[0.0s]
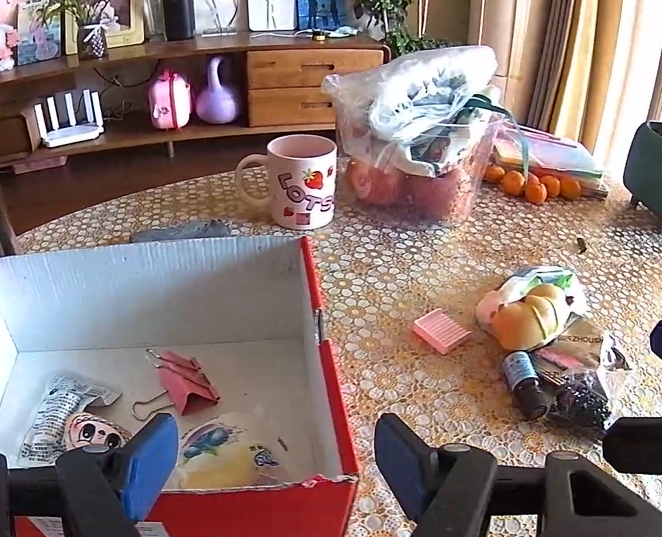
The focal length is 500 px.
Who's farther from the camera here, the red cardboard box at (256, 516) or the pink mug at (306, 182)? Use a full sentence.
Out of the red cardboard box at (256, 516) and the pink mug at (306, 182), the one further from the camera is the pink mug.
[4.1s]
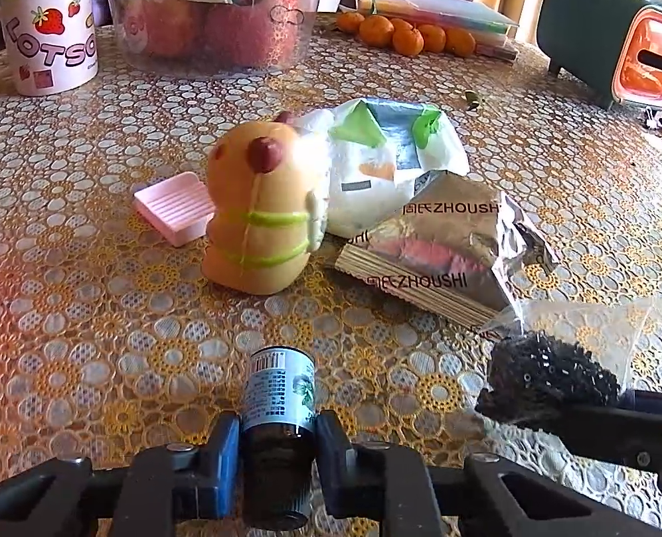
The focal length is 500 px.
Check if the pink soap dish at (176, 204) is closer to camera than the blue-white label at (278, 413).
no
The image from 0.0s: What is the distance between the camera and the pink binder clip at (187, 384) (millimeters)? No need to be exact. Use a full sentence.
The depth of the pink binder clip at (187, 384) is 357 millimetres.
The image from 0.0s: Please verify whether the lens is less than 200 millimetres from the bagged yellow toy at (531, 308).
no
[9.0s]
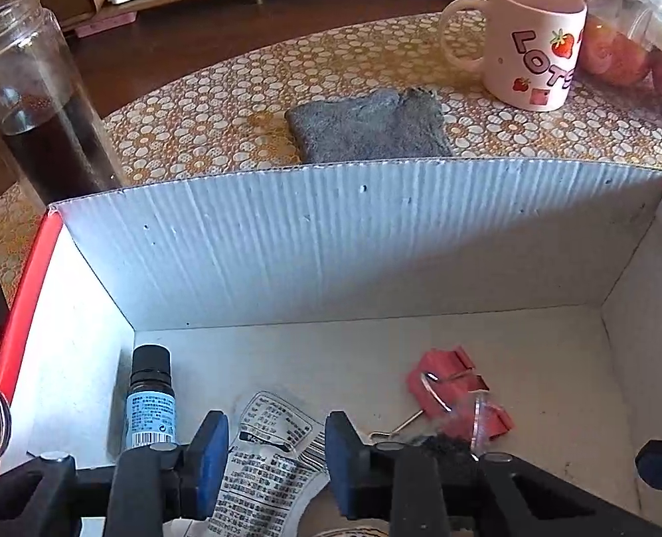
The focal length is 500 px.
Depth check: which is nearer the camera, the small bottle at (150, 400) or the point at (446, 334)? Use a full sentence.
The nearer to the camera, of the small bottle at (150, 400) and the point at (446, 334), is the small bottle at (150, 400).
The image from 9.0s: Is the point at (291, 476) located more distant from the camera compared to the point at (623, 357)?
no
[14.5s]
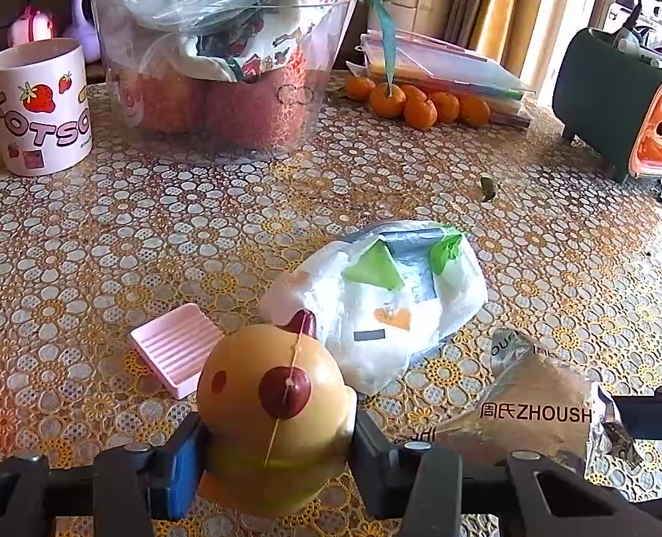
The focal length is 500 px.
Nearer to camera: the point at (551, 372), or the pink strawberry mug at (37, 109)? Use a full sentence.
Of the point at (551, 372) and the pink strawberry mug at (37, 109), the shallower in depth is the point at (551, 372).
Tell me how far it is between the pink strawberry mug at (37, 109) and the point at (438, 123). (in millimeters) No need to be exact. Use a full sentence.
The distance separating the pink strawberry mug at (37, 109) and the point at (438, 123) is roughly 387 millimetres.
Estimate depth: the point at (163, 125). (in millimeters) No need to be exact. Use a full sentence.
Along the camera's viewing axis, the point at (163, 125) is 379 millimetres out.
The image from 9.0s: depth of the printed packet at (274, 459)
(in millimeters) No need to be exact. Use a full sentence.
The z-distance from the camera to the printed packet at (274, 459) is 205 millimetres.
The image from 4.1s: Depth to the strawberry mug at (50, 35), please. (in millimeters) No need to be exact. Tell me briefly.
The strawberry mug at (50, 35) sits 316 millimetres from the camera.
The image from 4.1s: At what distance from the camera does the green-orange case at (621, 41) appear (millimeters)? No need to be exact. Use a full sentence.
The range from the camera to the green-orange case at (621, 41) is 431 millimetres.
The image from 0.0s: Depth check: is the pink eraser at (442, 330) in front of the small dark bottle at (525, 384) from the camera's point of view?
no
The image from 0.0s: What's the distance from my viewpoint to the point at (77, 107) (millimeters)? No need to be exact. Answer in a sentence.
The distance from the camera to the point at (77, 107) comes out to 1700 millimetres.
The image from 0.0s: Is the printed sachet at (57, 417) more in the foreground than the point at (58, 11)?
yes
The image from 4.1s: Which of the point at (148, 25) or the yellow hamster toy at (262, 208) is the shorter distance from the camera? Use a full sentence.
Out of the point at (148, 25) and the yellow hamster toy at (262, 208), closest to the camera is the yellow hamster toy at (262, 208).
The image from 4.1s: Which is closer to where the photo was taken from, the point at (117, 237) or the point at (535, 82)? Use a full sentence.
Between the point at (117, 237) and the point at (535, 82), the one closer to the camera is the point at (117, 237).
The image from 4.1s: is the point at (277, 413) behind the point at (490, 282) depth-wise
no
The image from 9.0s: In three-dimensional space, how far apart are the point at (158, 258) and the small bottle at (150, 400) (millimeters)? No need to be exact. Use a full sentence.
The distance separating the point at (158, 258) and the small bottle at (150, 400) is roughly 68 millimetres.
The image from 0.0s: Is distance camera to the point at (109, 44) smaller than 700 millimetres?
no
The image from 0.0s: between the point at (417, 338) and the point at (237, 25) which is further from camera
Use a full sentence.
Between the point at (417, 338) and the point at (237, 25), the object deeper in the scene is the point at (237, 25).
